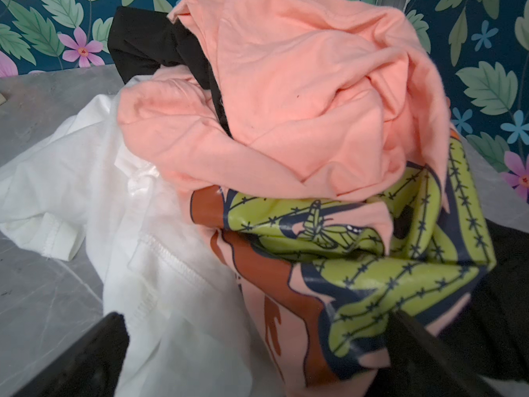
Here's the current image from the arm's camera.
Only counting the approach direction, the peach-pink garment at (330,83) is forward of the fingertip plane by 9.2 cm.
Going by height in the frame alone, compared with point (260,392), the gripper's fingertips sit higher.
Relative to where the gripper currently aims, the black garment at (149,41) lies 8.2 cm to the left and 8.0 cm up.
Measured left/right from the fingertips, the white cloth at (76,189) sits 12.0 cm to the left.
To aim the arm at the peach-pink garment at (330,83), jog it 4.4 cm to the right and 6.2 cm up.
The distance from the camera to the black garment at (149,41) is 21.2 cm.
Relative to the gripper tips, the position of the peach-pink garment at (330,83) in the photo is higher.
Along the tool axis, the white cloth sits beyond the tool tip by 9.6 cm.
